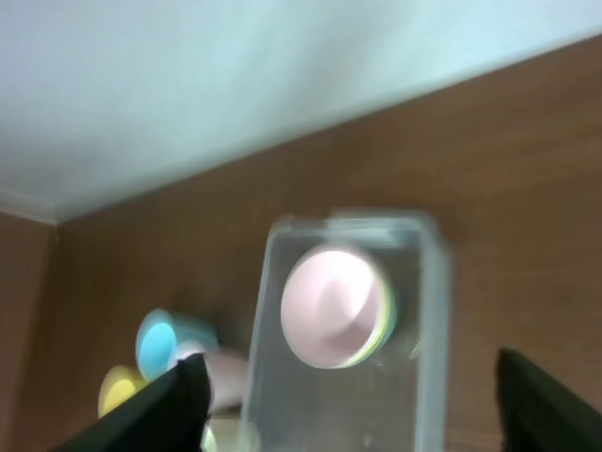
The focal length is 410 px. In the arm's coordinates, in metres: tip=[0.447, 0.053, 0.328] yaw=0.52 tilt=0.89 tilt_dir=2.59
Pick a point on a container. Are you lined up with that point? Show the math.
Container: pixel (365, 407)
Where the gripper would land if lowered vertically: (532, 364)
Offset right in the picture ≈ -0.176 m
Offset up in the picture ≈ -0.046 m
Picture right, in the arm's axes = (cos(yaw), sin(yaw)) = (cos(0.52), sin(0.52)) = (0.868, 0.497)
Picture up, in the arm's axes = (-sin(yaw), cos(yaw)) = (-0.497, 0.868)
Move = offset right * picture right + offset up * picture up = -0.176 * (0.868, 0.497) + (-0.046) * (-0.497, 0.868) = (-0.130, -0.127) m
Goal = tip + move = (0.447, 0.053) + (-0.130, -0.127) = (0.317, -0.074) m
Length of the move = sqrt((-0.130)^2 + (-0.127)^2) = 0.182 m
Lined up (within 0.02 m)? 0.182 >= 0.02, so no
